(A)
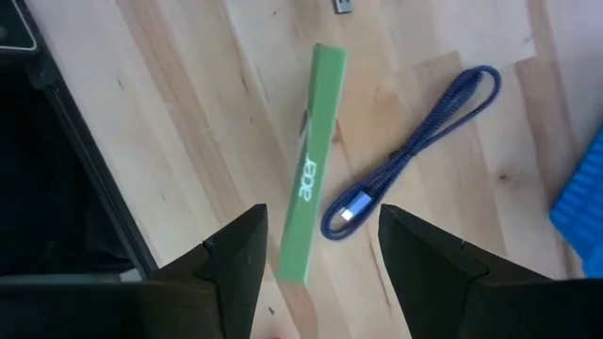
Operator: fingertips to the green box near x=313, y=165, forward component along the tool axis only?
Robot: 3.5 cm.
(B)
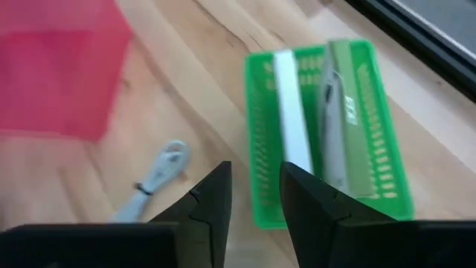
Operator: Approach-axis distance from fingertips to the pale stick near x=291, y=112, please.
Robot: 7.2 cm.
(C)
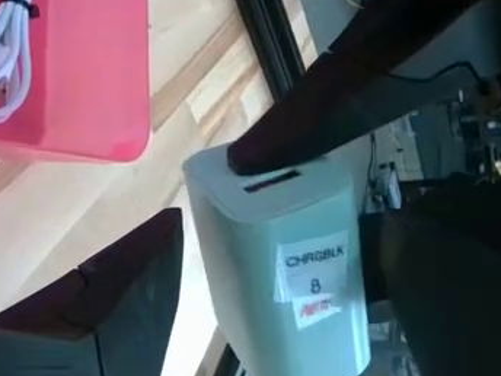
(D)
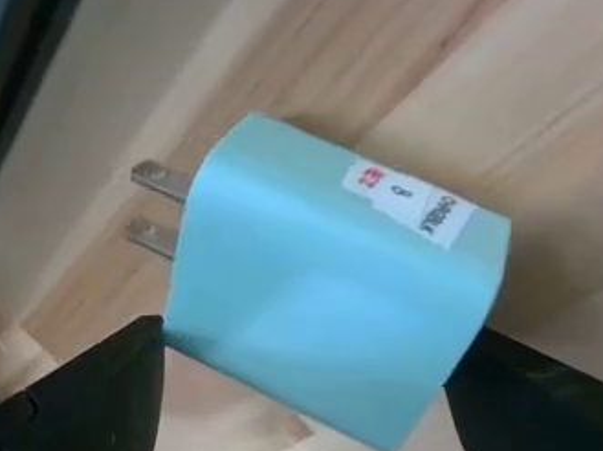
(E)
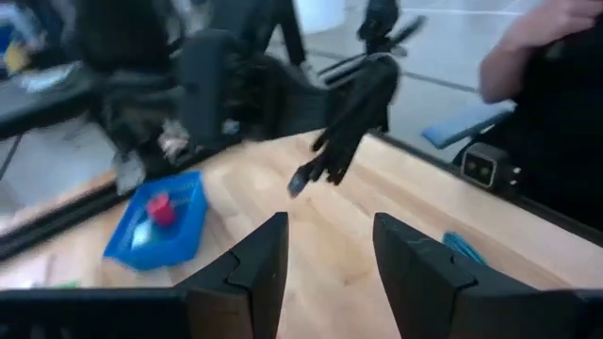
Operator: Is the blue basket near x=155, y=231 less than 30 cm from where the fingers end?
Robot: No.
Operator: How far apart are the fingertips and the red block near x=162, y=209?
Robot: 43.2 cm.
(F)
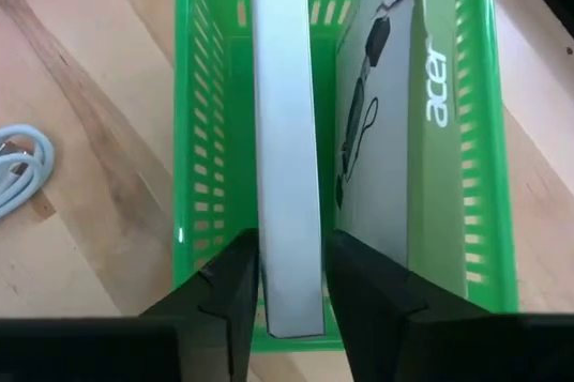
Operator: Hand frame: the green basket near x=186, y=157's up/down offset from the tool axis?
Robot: 2.4 cm up.
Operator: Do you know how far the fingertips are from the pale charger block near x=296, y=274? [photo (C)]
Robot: 2.1 cm.
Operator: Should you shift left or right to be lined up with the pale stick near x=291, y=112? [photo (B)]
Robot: Right.
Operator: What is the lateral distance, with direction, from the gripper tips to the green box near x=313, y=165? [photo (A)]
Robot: 0.4 cm to the left.
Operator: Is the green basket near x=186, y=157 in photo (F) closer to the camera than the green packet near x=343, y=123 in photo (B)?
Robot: Yes.
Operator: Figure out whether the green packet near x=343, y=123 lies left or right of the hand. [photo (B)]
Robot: Right.
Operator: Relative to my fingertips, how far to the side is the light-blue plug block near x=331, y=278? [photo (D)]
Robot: 0.1 cm to the right.
